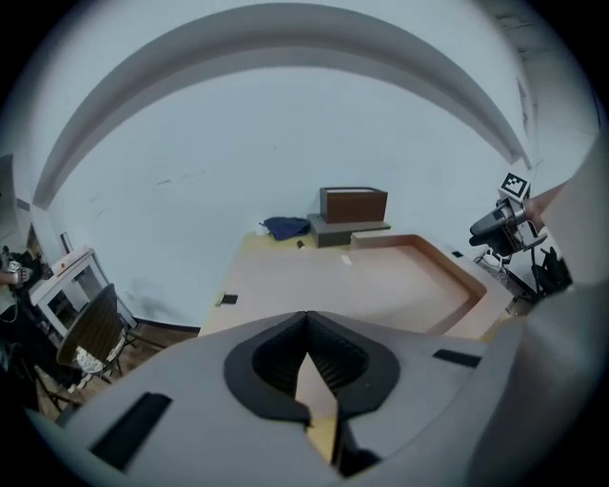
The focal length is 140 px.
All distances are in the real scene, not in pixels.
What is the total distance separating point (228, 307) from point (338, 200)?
0.387 metres

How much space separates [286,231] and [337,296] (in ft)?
0.961

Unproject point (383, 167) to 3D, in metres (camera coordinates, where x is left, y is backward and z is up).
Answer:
(-0.317, -0.497, 0.301)

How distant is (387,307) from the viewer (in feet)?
0.725

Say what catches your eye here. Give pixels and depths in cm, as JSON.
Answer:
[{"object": "folder", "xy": [381, 281], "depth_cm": 27.8}]

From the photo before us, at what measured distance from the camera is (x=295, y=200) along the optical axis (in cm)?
51.7

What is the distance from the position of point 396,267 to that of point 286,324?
12.59 inches

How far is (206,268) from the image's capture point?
0.594 m

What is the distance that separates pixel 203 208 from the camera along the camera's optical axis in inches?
18.94

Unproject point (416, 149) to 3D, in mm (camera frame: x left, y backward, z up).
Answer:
(-485, -468, 406)

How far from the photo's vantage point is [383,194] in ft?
1.340

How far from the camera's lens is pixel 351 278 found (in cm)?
29.4

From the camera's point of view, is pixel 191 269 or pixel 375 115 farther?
pixel 191 269

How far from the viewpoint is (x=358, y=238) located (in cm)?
33.9

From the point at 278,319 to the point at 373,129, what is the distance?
644 millimetres

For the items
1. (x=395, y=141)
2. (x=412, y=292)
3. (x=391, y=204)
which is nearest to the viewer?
(x=412, y=292)

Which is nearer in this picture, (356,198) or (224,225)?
(356,198)

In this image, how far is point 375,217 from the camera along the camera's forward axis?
446mm
